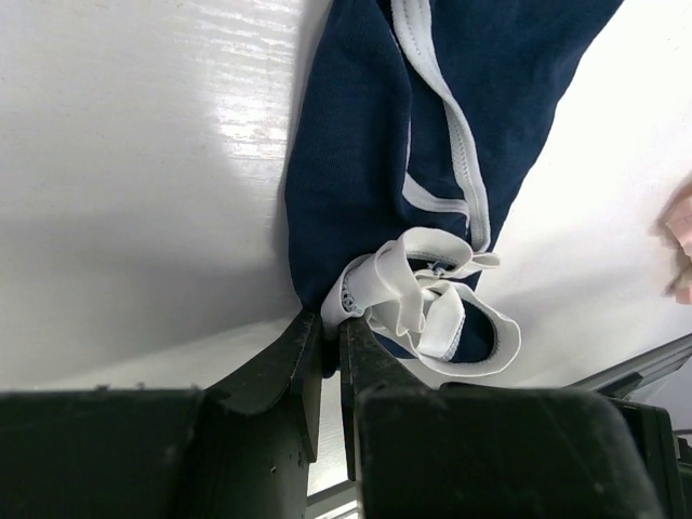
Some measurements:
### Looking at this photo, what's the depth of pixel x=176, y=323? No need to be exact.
around 13cm

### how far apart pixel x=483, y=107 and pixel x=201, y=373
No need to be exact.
around 13cm

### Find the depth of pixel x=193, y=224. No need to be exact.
around 11cm

